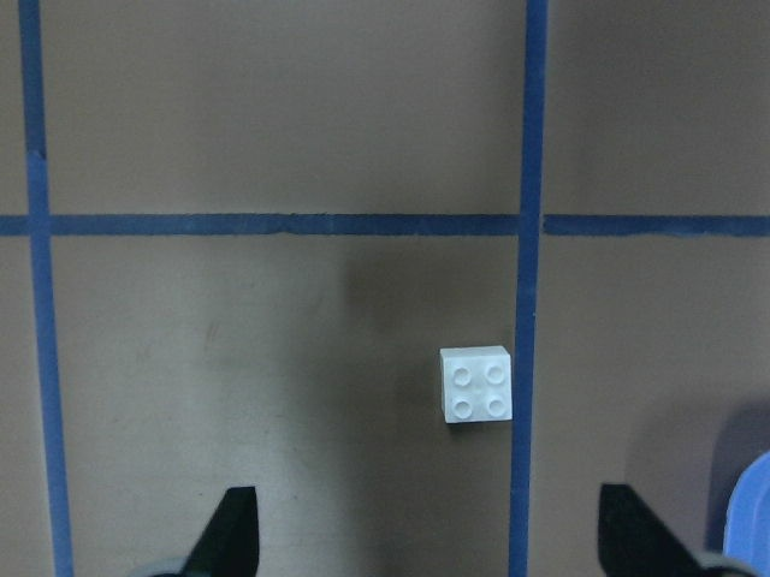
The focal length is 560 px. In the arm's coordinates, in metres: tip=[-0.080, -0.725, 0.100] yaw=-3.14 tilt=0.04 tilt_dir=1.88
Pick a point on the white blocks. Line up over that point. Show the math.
White blocks: at (475, 385)
Going straight down, the gripper lands at: (412, 382)
Error right in the image ~ 0.027 m
Error up in the image ~ 0.004 m
Image right, in the arm's axes = (cos(yaw), sin(yaw)) = (cos(-3.14), sin(-3.14)) = (-1.000, -0.002)
Image up, in the arm's axes = (-sin(yaw), cos(yaw)) = (0.002, -1.000)
Move = error right * image right + error up * image up = 0.027 * (-1.000, -0.002) + 0.004 * (0.002, -1.000) = (-0.027, -0.004) m
Target = tip + move = (-0.080, -0.725) + (-0.027, -0.004) = (-0.107, -0.729) m
Distance to move = sqrt((-0.027)**2 + (-0.004)**2) = 0.027 m
Lined up before the move (within 0.02 m)? 0.027 >= 0.02, so no
